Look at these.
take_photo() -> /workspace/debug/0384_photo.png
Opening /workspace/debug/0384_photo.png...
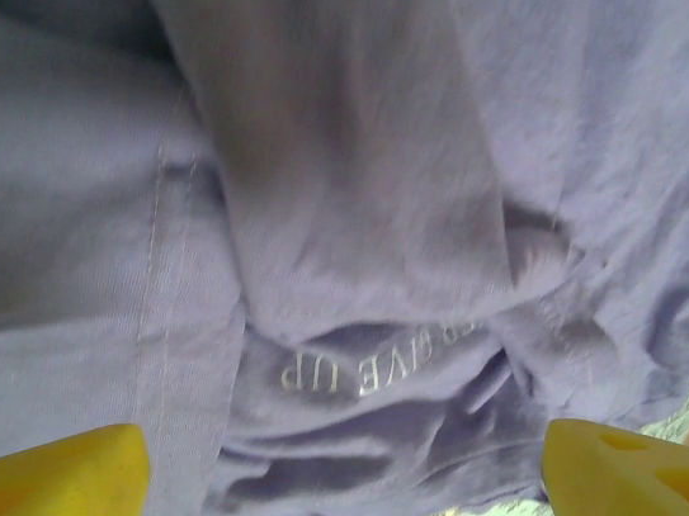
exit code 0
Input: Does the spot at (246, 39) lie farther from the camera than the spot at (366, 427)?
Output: No.
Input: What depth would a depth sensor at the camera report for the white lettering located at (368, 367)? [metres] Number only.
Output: 0.166
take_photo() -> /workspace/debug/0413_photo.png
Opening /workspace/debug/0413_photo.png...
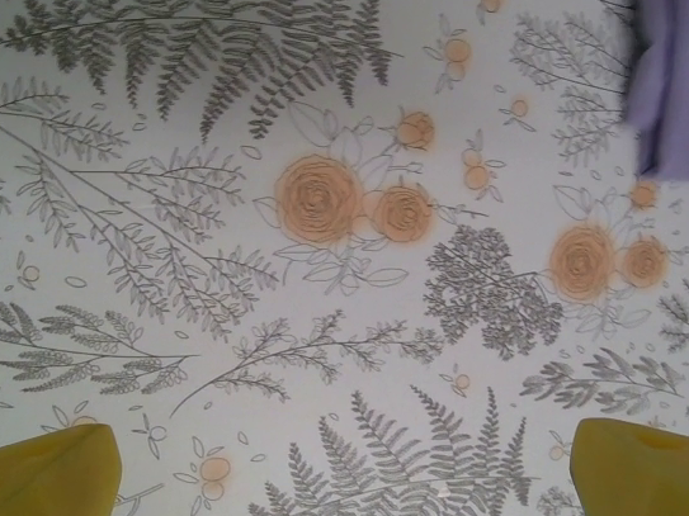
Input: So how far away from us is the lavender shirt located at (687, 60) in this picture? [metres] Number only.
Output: 0.256
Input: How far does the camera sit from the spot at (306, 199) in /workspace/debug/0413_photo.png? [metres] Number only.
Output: 0.222
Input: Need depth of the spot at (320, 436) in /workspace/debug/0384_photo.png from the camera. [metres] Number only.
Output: 0.182
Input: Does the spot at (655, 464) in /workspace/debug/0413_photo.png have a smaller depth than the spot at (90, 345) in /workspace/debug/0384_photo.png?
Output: Yes.
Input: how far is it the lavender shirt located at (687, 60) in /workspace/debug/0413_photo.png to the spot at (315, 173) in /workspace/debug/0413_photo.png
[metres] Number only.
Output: 0.203
